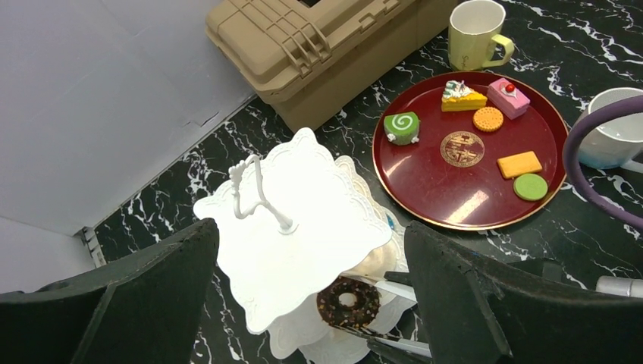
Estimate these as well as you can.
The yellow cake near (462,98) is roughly 44 mm across.
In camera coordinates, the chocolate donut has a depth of 334 mm.
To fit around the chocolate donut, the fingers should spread 46 mm.
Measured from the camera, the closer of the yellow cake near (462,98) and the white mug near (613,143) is the white mug.
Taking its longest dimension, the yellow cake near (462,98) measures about 69 mm.
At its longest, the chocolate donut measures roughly 65 mm.
